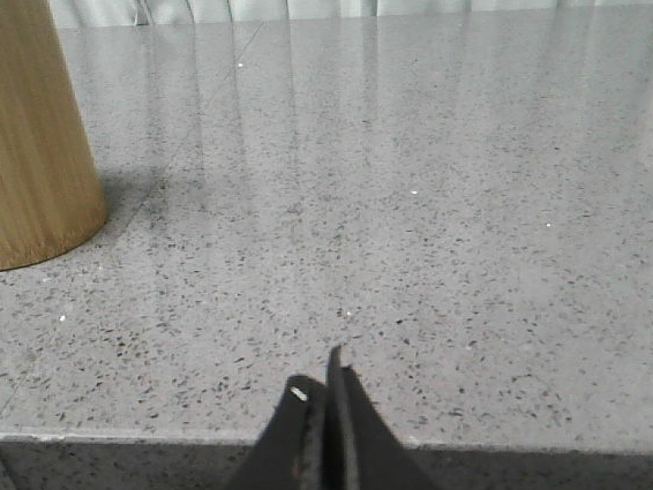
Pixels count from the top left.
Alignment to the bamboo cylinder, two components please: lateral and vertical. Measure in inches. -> Jog 5.1 in to the left and 0.4 in up.
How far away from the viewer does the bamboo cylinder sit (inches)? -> Looks like 9.8 in.
